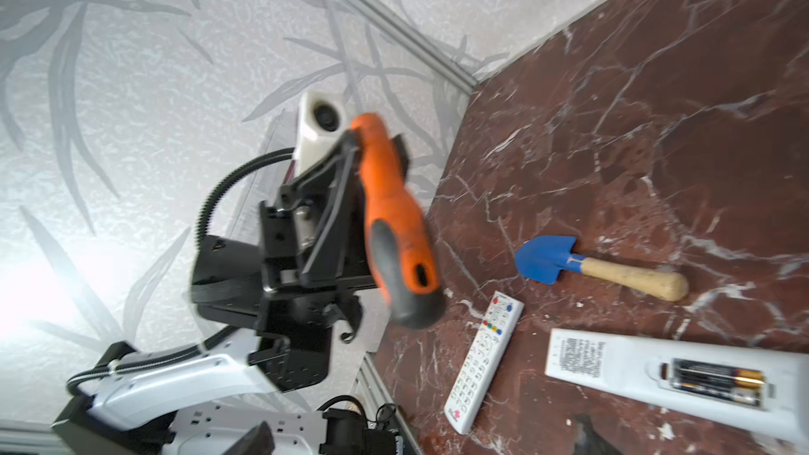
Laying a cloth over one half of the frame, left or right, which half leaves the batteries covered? Right
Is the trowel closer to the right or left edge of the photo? Right
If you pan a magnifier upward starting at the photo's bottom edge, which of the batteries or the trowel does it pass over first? The batteries
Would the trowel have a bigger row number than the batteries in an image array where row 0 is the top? No
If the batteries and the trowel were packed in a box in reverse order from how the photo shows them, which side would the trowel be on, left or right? Right
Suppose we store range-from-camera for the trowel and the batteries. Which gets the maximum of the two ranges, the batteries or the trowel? The trowel
